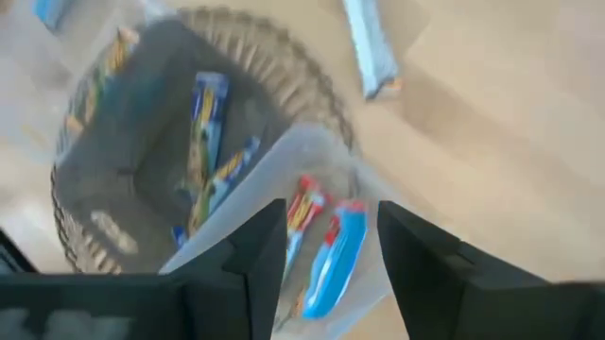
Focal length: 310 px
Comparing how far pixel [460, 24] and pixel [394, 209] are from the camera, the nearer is pixel [394, 209].
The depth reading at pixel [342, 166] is 11.8in.
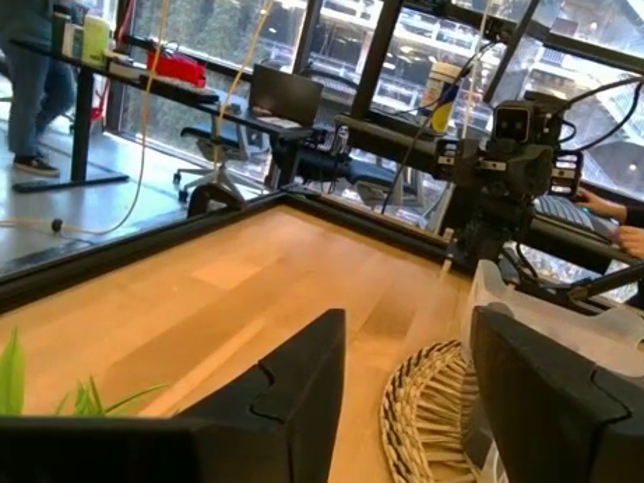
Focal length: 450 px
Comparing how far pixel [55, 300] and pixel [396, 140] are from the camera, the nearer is pixel [55, 300].
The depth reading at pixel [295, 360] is 3.0in.
